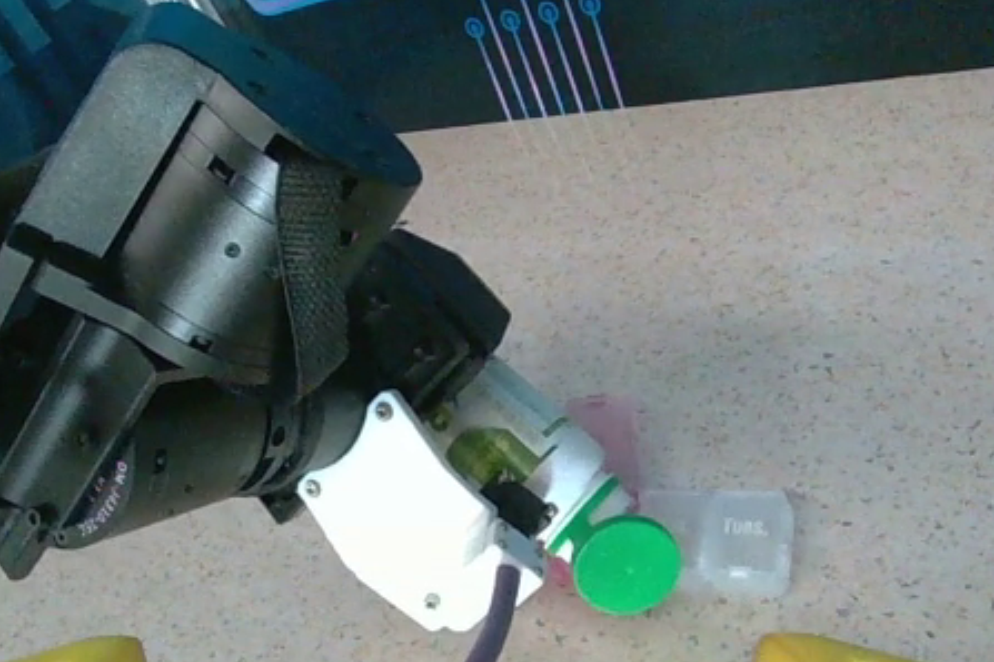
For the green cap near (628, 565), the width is 4 cm.
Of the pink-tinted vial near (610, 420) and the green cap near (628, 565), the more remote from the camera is the pink-tinted vial.
